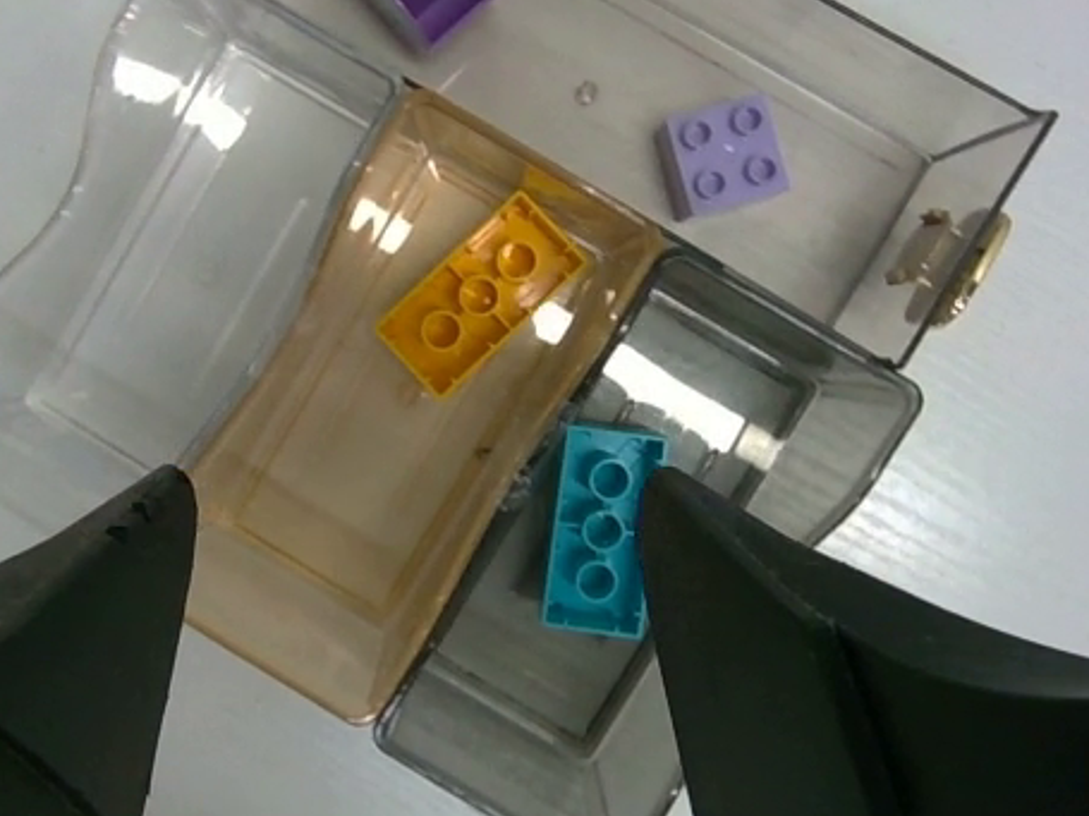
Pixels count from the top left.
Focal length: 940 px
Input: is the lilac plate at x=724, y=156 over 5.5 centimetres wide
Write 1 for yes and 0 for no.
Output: 0
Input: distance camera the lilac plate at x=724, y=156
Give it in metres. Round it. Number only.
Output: 0.29
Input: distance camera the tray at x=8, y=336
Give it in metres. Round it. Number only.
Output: 0.30
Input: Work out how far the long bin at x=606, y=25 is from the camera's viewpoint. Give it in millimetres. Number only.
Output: 312
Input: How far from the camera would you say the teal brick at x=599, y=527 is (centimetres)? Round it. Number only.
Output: 29
